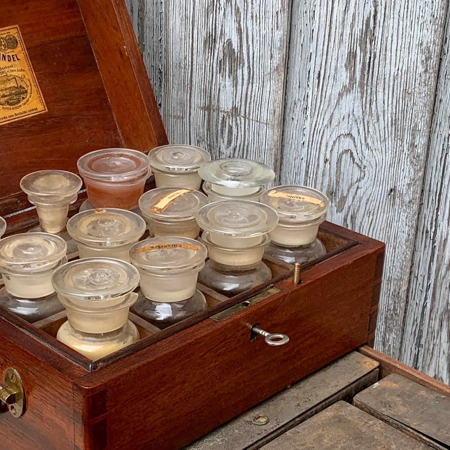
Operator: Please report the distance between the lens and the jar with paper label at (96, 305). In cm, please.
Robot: 85.6
